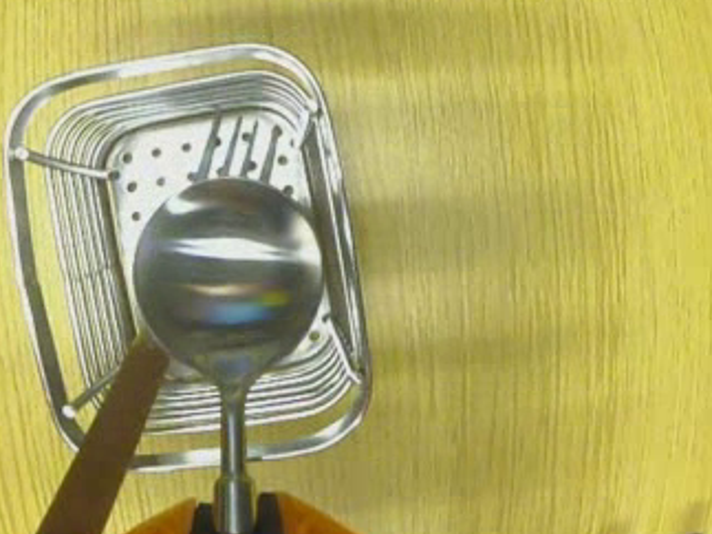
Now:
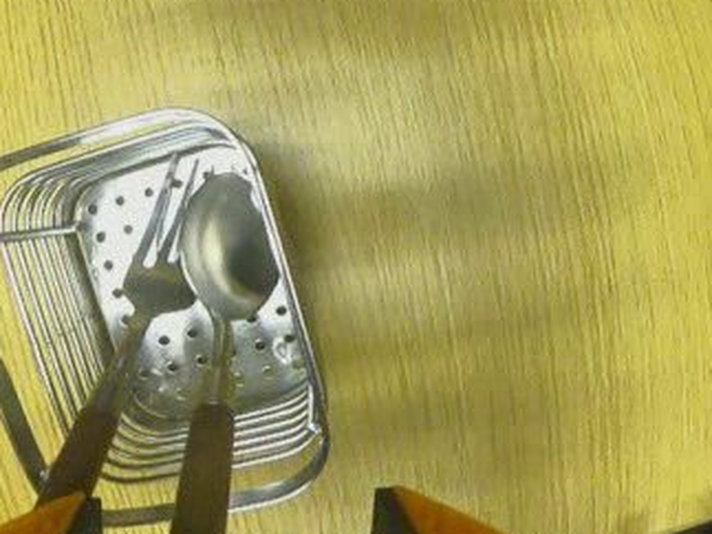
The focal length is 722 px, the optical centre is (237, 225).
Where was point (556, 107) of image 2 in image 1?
[585, 112]
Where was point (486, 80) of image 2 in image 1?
[521, 79]
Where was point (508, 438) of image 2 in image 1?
[506, 432]
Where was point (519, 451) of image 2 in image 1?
[514, 446]
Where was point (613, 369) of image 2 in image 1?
[610, 372]
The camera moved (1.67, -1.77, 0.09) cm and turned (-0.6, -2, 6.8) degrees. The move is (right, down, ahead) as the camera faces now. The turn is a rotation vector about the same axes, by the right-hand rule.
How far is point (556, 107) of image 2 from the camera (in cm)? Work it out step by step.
Match in image 1: (585, 112)
Lens distortion: too large to triangulate
Depth by eye ≈ 23.7 cm
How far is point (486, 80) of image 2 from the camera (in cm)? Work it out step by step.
Match in image 1: (521, 79)
Lens distortion: too large to triangulate
Depth by eye ≈ 24.1 cm
